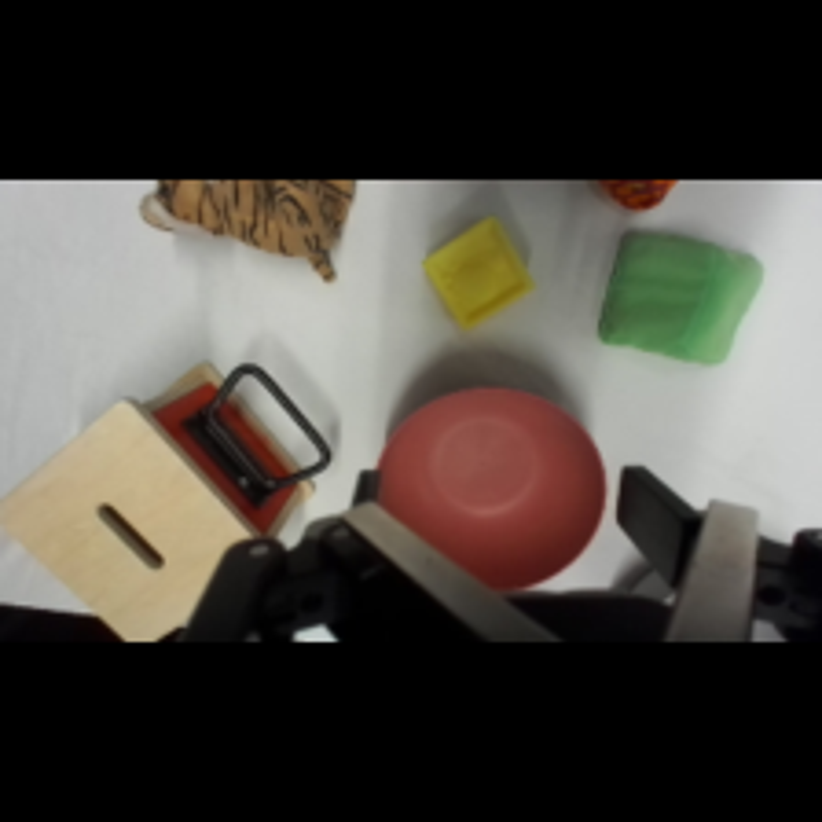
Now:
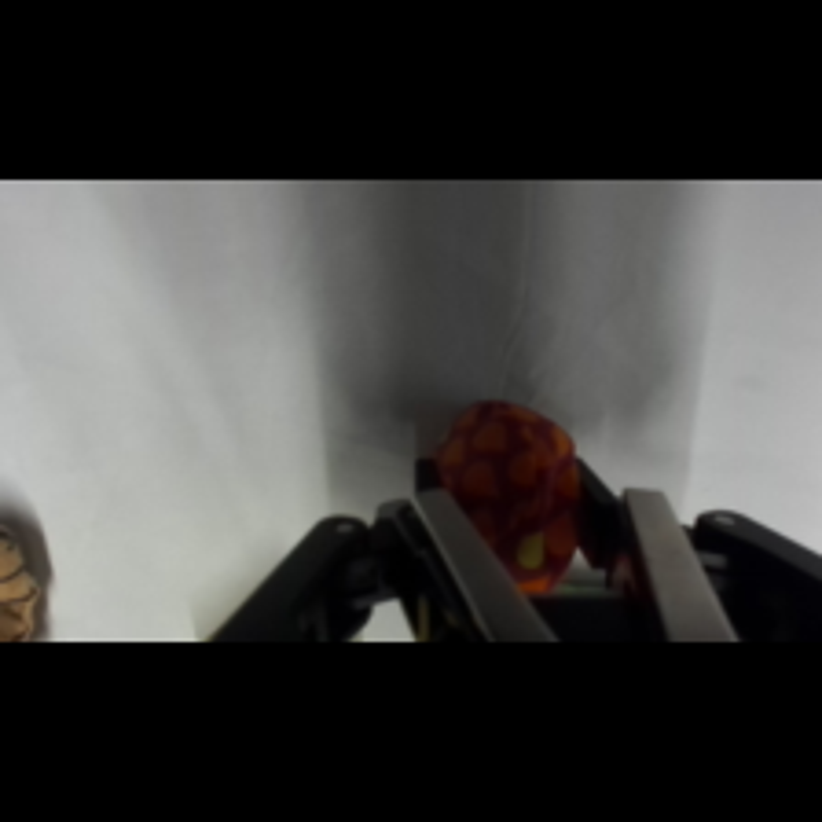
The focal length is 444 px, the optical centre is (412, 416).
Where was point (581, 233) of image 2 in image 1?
out of view
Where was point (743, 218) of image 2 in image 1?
out of view
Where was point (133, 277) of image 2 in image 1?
out of view
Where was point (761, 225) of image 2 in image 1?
out of view
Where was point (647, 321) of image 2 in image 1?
out of view
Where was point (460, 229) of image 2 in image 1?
out of view
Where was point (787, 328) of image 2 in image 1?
out of view
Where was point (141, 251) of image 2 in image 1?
out of view
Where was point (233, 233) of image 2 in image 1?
out of view
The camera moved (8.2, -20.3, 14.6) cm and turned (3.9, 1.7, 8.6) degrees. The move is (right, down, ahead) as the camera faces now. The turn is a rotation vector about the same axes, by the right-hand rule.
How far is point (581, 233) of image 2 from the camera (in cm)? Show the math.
Same point in image 1: out of view, so can't triangulate
Depth: about 15.5 cm
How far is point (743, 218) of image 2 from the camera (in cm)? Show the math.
Same point in image 1: out of view, so can't triangulate
Depth: about 15.4 cm
